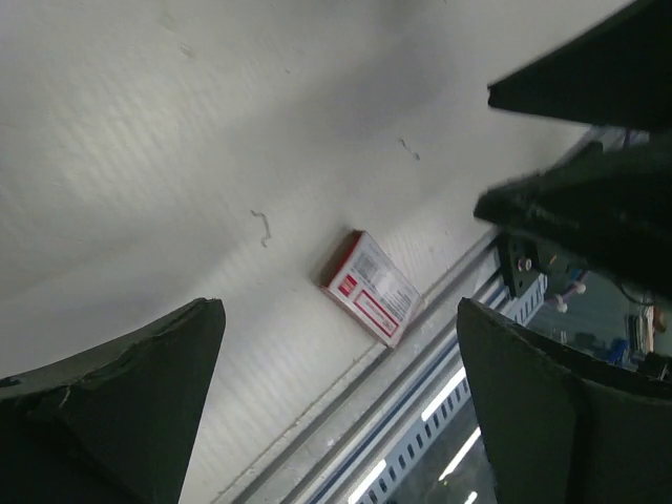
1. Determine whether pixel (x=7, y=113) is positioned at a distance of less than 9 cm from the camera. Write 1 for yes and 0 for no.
0
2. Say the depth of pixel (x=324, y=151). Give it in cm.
21.3 cm
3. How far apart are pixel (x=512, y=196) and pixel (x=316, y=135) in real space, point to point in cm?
10.5 cm
